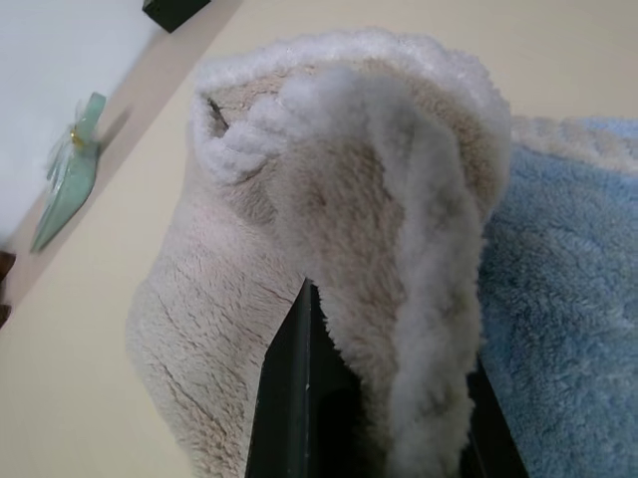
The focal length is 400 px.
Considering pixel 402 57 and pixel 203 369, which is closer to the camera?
pixel 402 57

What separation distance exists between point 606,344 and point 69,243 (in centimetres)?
47.8

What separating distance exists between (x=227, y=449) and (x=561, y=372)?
0.07 m

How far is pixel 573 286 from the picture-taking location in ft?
0.26

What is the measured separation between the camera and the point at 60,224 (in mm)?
458

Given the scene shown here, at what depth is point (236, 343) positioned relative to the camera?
101mm

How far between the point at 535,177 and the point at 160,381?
0.10 meters

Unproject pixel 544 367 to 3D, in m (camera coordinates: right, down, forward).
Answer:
(0.046, 0.026, 0.078)

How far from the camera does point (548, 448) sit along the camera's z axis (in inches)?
2.91

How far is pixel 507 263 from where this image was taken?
0.283 feet

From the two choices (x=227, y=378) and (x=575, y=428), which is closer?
(x=575, y=428)

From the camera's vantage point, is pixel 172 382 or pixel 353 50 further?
pixel 172 382

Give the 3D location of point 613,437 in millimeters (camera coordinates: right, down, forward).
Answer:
(54, 36, 70)

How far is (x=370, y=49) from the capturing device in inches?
2.90

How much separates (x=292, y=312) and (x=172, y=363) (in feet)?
0.18

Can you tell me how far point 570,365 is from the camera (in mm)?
76

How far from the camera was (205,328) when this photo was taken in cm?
10.6
